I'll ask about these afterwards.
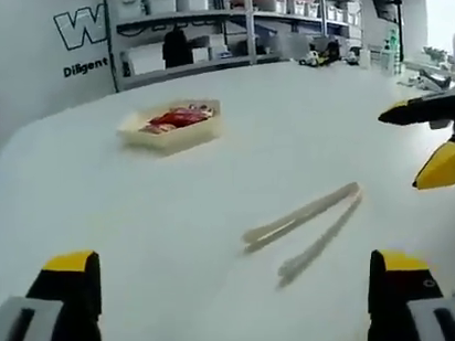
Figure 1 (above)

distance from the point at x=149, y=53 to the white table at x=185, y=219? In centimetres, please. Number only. 223.2
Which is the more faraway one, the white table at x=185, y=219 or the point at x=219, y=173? point at x=219, y=173
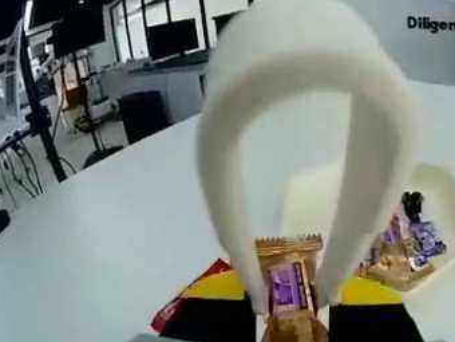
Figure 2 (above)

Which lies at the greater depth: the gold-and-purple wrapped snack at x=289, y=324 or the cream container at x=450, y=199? cream container
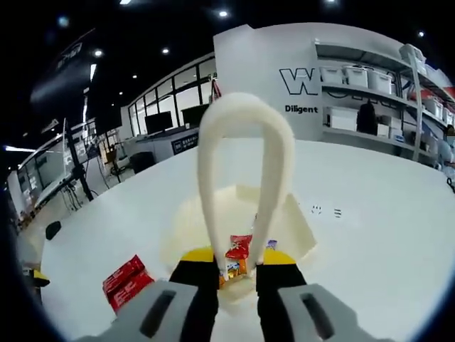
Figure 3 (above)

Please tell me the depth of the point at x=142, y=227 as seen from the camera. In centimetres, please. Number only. 25.4
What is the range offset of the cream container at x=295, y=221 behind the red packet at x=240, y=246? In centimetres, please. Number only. 2.9
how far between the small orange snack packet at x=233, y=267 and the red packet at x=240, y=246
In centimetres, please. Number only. 3.3
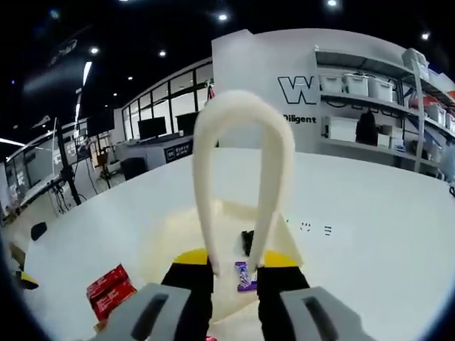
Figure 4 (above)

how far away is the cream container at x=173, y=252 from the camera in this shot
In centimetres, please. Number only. 19.8
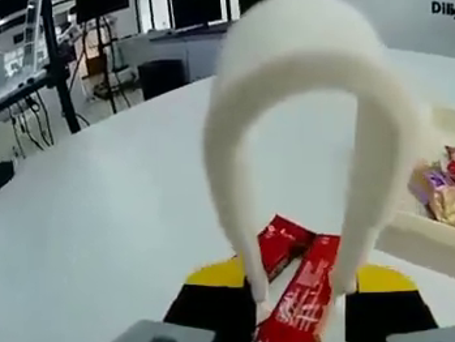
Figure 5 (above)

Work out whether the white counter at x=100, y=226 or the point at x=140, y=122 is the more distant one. point at x=140, y=122
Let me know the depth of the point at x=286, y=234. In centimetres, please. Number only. 18.0
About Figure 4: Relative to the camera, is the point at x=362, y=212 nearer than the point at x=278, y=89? yes
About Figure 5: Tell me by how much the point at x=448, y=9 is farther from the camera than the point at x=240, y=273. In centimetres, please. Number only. 122.9
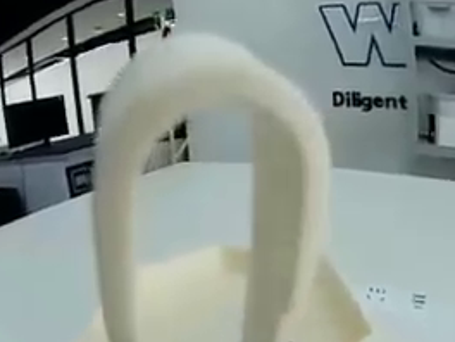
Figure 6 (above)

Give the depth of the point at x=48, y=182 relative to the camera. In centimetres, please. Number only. 213.6
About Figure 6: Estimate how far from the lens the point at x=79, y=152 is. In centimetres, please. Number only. 211.2
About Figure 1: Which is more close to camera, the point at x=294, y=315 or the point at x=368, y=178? point at x=294, y=315
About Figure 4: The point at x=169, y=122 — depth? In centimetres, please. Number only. 449.4
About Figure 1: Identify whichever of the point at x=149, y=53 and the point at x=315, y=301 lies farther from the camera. point at x=149, y=53
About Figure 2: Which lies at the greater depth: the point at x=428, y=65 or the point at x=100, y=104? point at x=100, y=104
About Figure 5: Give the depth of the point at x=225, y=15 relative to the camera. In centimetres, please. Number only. 377.5
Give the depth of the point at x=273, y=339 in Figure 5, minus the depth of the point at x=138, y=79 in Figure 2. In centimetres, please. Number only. -252.8
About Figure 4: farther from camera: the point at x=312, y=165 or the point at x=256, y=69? point at x=256, y=69
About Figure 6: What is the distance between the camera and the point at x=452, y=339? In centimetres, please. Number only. 23.8
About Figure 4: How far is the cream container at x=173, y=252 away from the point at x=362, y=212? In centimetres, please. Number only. 38.9
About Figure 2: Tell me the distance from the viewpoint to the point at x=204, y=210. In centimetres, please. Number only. 37.4
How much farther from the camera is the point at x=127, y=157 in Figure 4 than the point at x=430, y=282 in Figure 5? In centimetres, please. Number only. 246.5
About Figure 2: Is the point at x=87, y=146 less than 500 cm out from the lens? yes
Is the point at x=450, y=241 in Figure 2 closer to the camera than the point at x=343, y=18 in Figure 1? yes
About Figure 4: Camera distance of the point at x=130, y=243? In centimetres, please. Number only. 22.9
